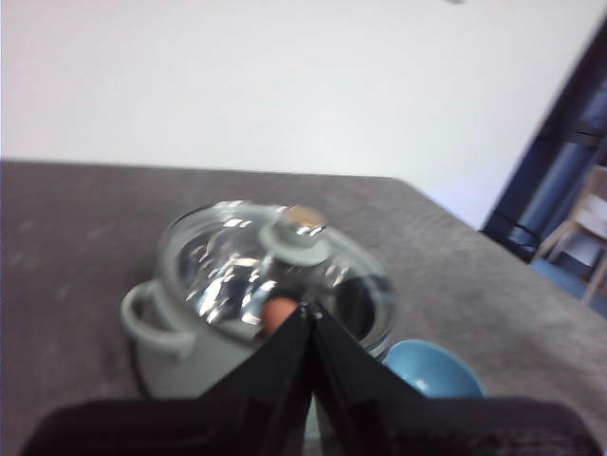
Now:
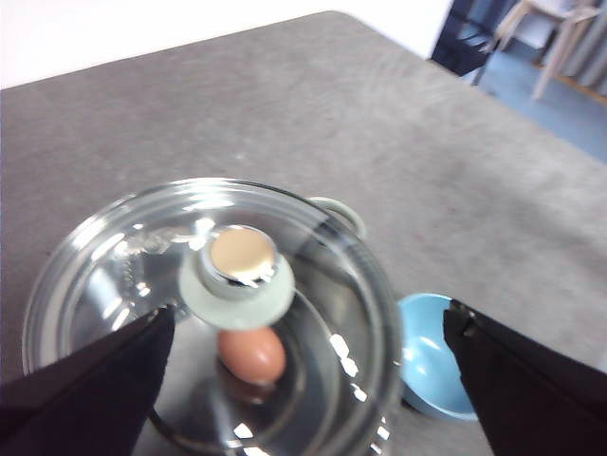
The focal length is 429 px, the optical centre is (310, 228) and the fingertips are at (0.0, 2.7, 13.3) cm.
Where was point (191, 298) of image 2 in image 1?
[267, 239]
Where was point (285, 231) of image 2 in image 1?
[334, 260]
